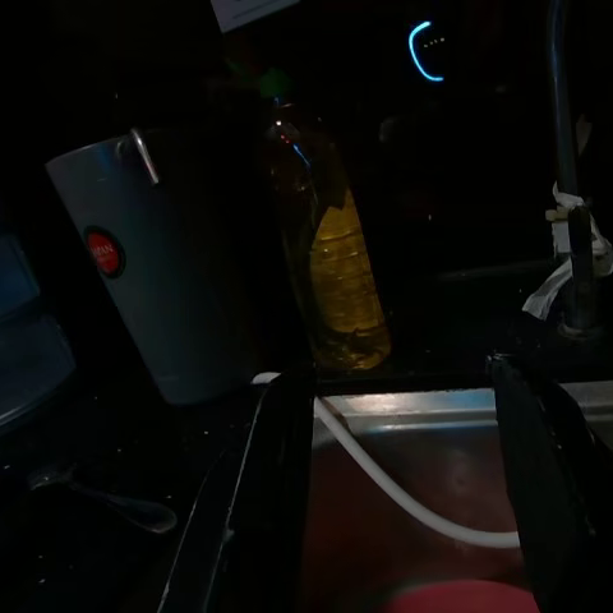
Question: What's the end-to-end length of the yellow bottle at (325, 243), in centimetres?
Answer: It comes to about 23.1 cm.

